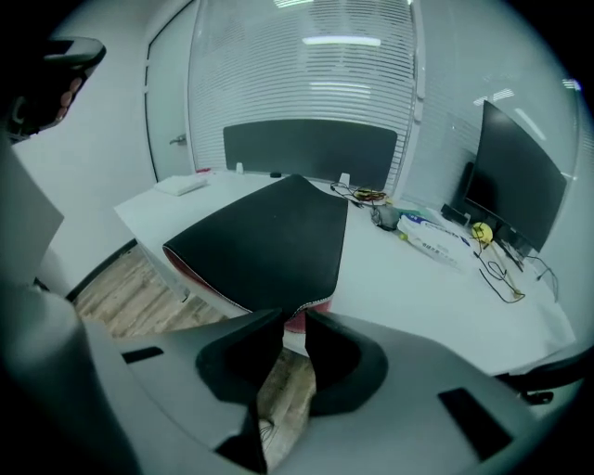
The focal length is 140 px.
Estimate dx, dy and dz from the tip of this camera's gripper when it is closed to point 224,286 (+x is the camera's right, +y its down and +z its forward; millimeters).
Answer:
(-65, -6, 21)

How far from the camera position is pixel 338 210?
0.302 metres

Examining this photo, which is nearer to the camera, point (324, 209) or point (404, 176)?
point (324, 209)

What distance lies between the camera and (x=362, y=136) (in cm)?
39.6

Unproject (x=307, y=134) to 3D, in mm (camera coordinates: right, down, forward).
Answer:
(42, -397, 460)

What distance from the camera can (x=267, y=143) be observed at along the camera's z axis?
0.529m

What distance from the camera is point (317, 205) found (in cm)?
28.0

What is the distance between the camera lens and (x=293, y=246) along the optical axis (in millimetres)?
174

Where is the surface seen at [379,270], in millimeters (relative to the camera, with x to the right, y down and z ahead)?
(115, 43, 178)

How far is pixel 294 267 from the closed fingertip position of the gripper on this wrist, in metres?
0.055

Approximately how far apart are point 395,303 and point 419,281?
0.217 feet

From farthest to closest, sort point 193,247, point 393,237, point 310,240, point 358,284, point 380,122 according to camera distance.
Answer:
point 380,122 > point 393,237 > point 310,240 > point 358,284 > point 193,247

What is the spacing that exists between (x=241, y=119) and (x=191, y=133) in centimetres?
43.7

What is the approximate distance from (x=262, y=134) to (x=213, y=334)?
686 mm

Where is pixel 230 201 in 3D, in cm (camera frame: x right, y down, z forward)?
(-17.7, -10.1, 35.0)

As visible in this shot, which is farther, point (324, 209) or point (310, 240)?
point (324, 209)

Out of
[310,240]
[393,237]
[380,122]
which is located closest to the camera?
[310,240]

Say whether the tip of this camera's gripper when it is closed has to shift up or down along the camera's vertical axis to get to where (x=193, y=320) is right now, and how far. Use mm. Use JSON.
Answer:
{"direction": "down", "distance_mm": 455}

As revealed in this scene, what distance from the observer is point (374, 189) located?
1.562 feet

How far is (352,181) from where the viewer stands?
49.5cm

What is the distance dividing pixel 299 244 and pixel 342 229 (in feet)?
0.359

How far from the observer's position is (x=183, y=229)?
0.771 ft

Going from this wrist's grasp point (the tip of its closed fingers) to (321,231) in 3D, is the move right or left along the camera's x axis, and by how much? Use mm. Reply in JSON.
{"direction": "right", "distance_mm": 47}

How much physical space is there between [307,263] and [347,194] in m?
0.359

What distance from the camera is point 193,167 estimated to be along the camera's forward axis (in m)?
0.772

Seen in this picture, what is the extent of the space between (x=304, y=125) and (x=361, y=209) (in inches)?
15.33

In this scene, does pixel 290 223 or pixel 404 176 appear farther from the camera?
pixel 404 176
